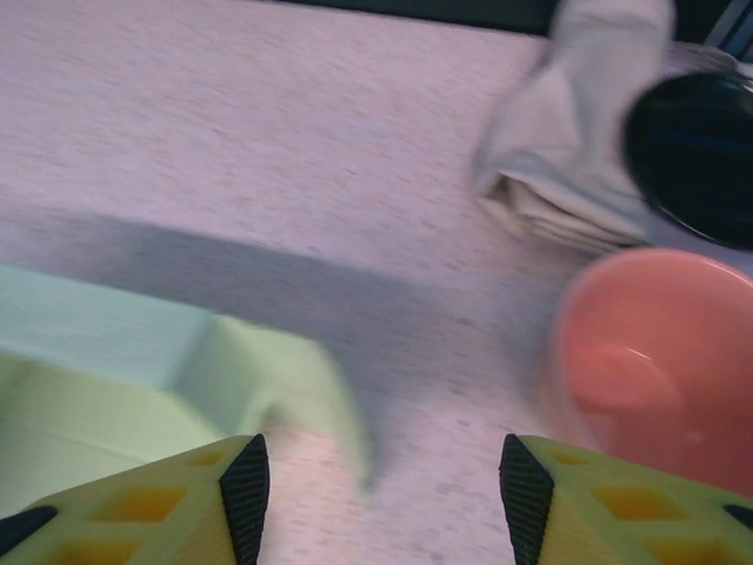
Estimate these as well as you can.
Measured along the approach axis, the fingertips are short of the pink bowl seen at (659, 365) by 5 in.
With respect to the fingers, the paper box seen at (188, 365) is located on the left.
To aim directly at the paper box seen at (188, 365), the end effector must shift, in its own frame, down.
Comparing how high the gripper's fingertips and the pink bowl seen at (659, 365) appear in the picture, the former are lower.
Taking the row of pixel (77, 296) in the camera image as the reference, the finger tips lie below it.
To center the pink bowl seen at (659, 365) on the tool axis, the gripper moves 6 in to the right and 3 in down.
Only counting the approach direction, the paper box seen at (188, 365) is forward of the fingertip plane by 3 in.
